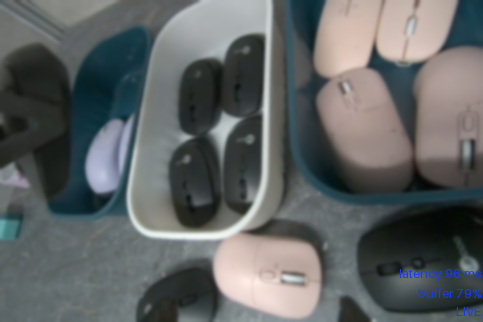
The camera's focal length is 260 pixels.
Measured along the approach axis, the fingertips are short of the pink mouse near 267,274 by 89 millimeters.
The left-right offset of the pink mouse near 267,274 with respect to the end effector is 5 millimeters to the right.
